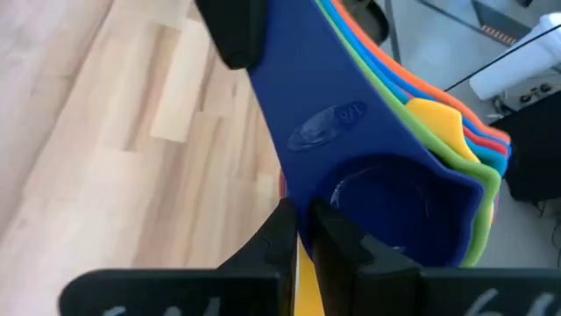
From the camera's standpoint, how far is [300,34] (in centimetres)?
10.0

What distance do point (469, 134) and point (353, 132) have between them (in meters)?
0.047

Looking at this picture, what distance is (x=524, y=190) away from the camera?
6.148 feet

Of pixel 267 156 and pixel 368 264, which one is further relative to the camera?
pixel 267 156

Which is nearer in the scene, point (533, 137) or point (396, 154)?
point (396, 154)

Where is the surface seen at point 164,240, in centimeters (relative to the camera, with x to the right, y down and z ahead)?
(-12.5, 8.8, 31.0)

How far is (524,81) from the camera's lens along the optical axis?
208.6 centimetres

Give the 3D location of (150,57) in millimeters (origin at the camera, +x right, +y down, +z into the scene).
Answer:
(-175, -139, 386)

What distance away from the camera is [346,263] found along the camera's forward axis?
0.215 ft

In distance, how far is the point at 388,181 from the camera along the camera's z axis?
108 millimetres

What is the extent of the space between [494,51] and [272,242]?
347.9cm

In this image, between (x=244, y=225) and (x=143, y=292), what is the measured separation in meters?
0.325

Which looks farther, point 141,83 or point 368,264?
point 141,83

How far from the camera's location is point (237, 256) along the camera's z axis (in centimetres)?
6.4

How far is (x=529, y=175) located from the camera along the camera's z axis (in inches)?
71.79

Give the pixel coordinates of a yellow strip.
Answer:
(303,276)

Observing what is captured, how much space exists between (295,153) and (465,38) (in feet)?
10.297

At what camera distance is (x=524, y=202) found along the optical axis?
6.551 ft
